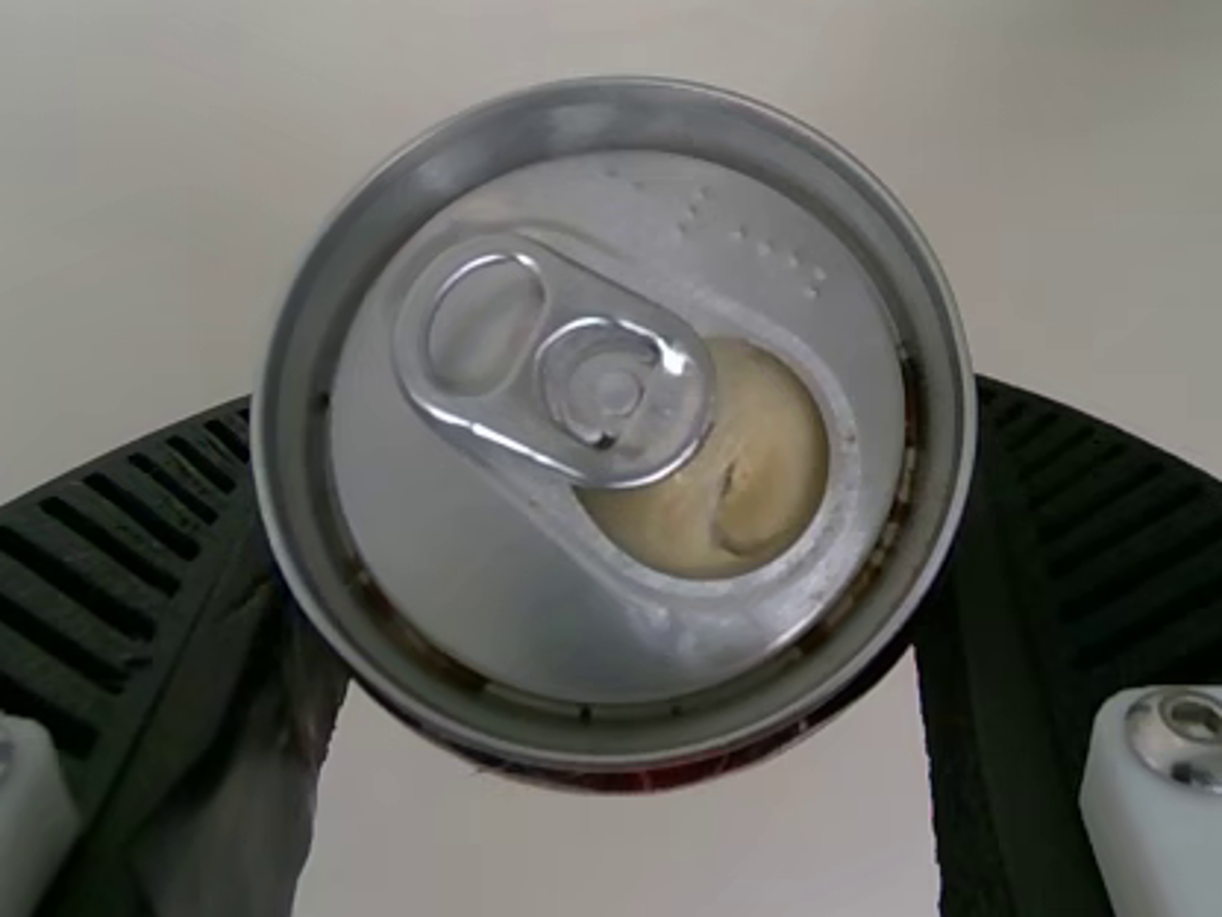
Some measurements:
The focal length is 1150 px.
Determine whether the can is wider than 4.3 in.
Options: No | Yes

No

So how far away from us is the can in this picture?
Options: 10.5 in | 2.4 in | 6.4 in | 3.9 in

3.9 in

